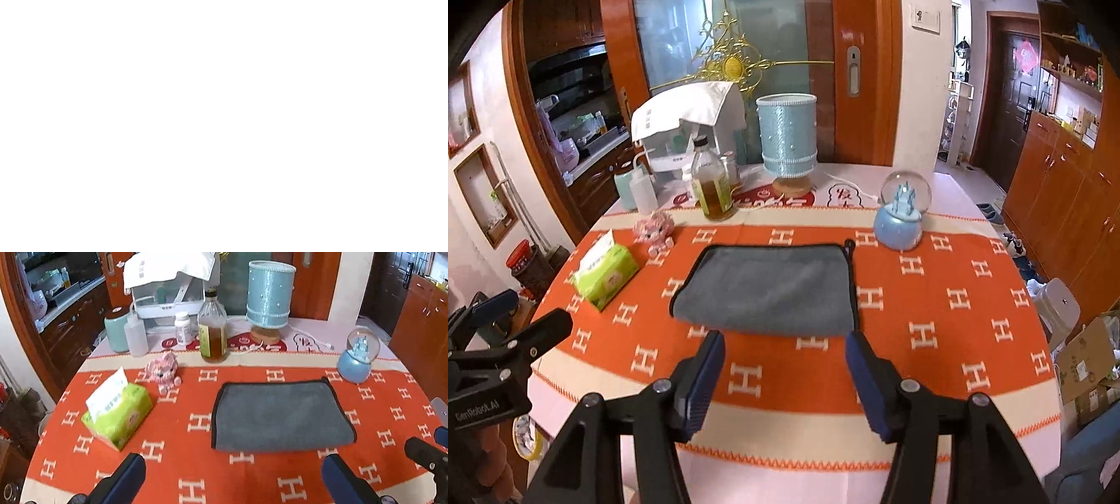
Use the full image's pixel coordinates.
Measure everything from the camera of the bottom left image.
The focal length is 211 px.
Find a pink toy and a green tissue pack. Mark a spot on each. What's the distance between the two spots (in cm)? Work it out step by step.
Pink toy: at (164, 371), depth ≈ 46.2 cm
Green tissue pack: at (118, 414), depth ≈ 36.1 cm
Difference in the image plane ≈ 11.1 cm
Depth difference = 46.2 − 36.1 = 10.1 cm
Straight-line distance = √(difference in the image plane² + depth difference²) = √(11.1² + 10.1²) = 15.0 cm
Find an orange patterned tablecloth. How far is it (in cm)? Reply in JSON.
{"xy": [233, 493], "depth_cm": 33.0}
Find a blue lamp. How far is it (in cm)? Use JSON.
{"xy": [269, 301], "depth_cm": 53.8}
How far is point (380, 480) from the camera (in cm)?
32.6
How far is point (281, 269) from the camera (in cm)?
47.3
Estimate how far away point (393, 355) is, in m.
0.646
